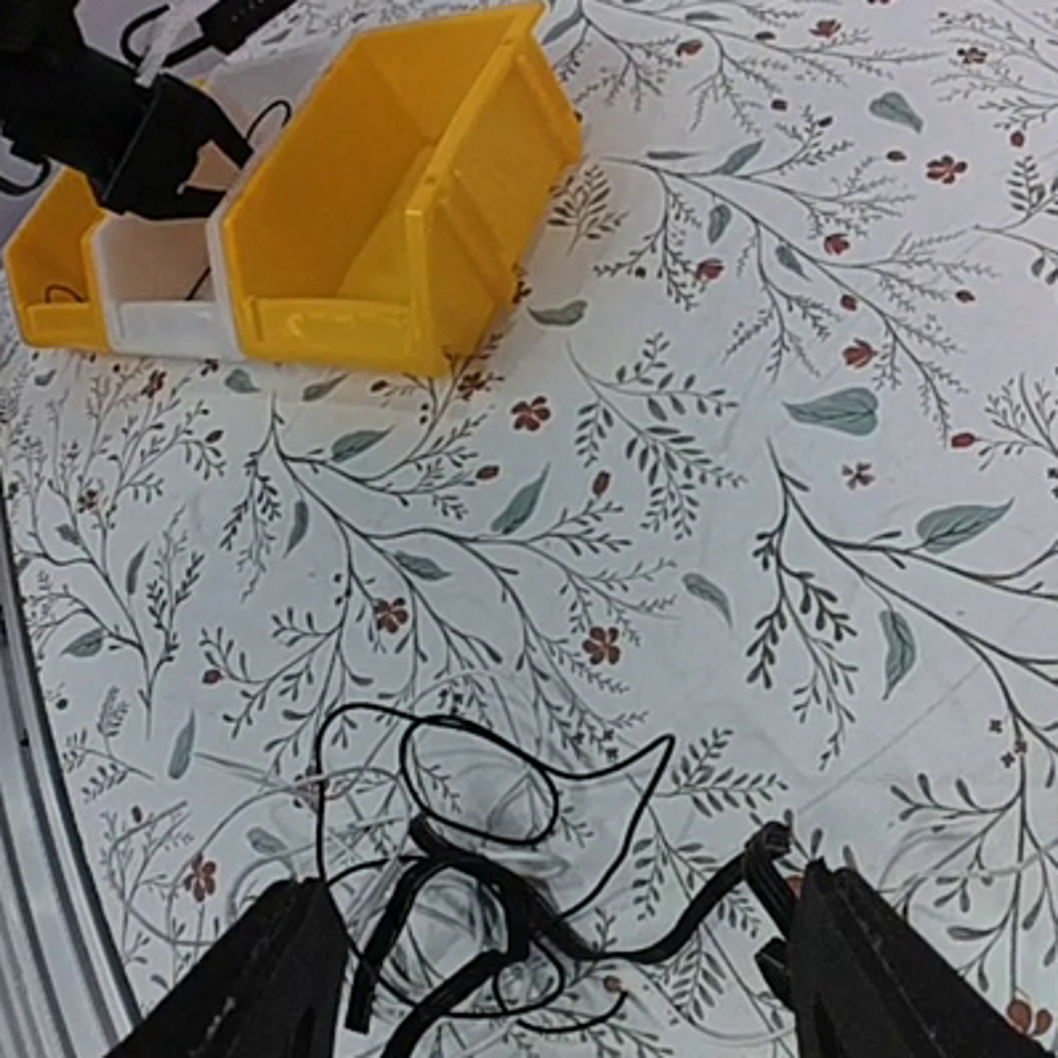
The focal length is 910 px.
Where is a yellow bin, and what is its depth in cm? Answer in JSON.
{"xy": [376, 235], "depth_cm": 46.1}
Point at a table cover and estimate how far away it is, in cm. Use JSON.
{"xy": [913, 450], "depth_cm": 28.6}
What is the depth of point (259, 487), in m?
0.405
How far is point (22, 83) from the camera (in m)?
0.331
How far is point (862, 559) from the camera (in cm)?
27.5
